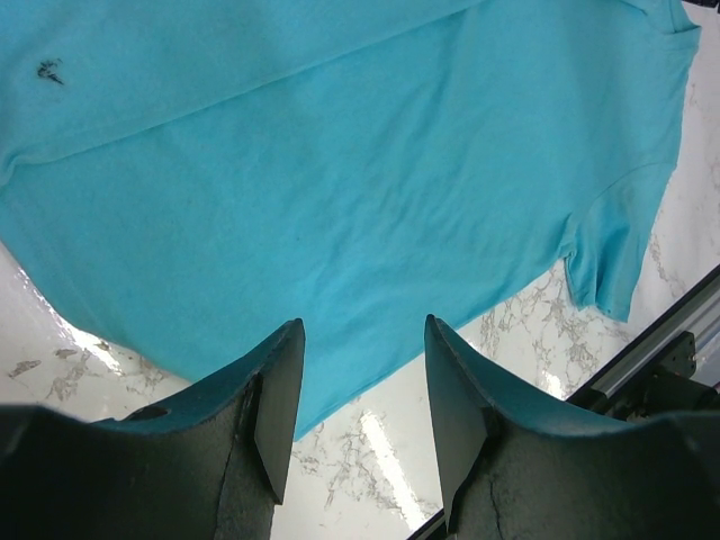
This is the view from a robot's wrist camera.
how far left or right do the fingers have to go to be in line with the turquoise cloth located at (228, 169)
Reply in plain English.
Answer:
Seen from the wrist camera, the turquoise cloth is offset from the fingertips by 83 mm to the left.
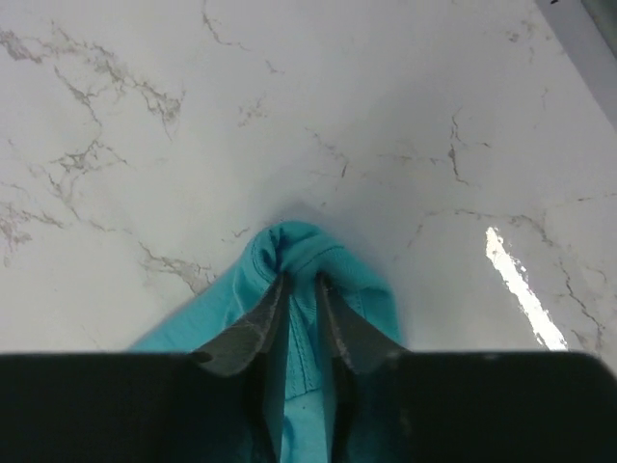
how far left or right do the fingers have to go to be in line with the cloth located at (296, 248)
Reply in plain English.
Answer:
Seen from the wrist camera, the cloth is offset from the fingertips by 2 mm to the left.
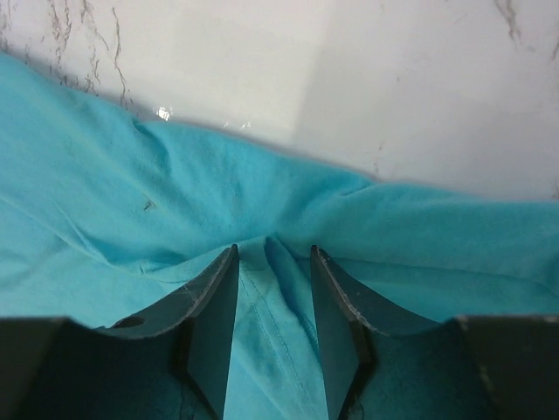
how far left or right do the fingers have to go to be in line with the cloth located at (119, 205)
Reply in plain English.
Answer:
Seen from the wrist camera, the cloth is offset from the fingertips by 87 mm to the left.
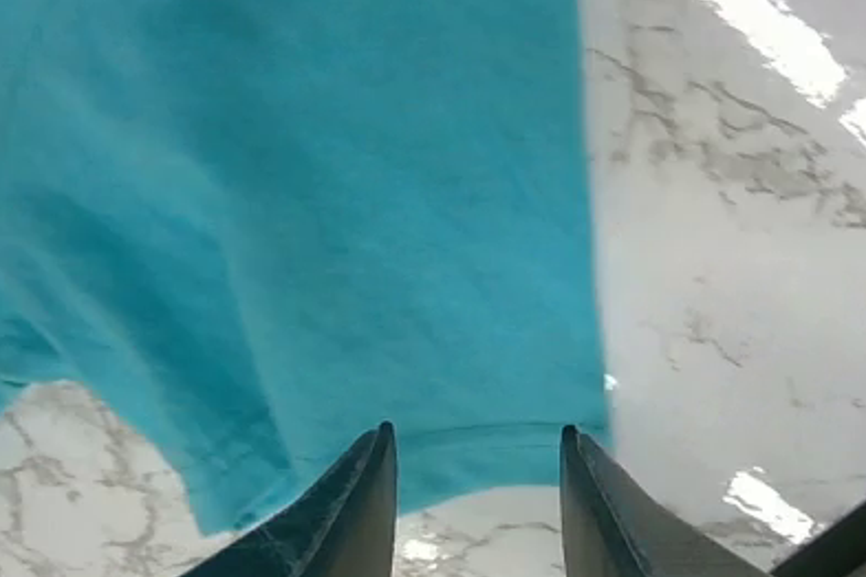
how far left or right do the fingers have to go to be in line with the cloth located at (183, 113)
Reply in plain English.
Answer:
Seen from the wrist camera, the cloth is offset from the fingertips by 60 mm to the left.
